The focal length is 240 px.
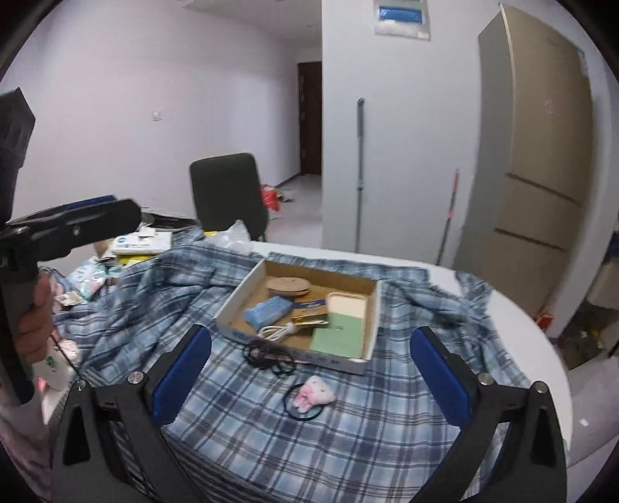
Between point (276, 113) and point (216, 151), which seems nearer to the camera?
point (216, 151)

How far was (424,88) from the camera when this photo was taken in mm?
952

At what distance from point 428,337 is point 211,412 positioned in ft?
0.97

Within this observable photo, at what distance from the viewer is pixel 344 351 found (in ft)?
1.05

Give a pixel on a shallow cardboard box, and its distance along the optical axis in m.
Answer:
(373, 310), 0.390 m

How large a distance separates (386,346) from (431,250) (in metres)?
1.29

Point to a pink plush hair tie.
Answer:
(312,393)

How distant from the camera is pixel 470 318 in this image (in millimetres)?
317

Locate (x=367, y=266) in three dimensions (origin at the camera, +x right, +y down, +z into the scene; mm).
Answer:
(137, 18, 538)

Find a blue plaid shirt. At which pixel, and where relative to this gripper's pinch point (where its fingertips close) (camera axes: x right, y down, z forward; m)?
[348, 426], offset (0.050, 0.174, 0.112)

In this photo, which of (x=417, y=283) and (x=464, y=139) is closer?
(x=417, y=283)

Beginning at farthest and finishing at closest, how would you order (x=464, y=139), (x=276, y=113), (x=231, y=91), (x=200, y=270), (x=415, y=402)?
(x=276, y=113), (x=231, y=91), (x=464, y=139), (x=200, y=270), (x=415, y=402)

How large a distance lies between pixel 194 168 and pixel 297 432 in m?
1.15

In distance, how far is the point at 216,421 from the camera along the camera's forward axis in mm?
239

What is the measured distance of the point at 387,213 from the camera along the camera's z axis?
1.42m

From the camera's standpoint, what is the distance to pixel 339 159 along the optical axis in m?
1.36

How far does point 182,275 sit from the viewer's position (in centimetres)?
44.8

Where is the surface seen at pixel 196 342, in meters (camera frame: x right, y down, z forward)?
(-0.049, 0.037, 0.092)

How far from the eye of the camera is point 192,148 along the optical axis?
5.987ft

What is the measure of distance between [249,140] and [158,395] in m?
3.03
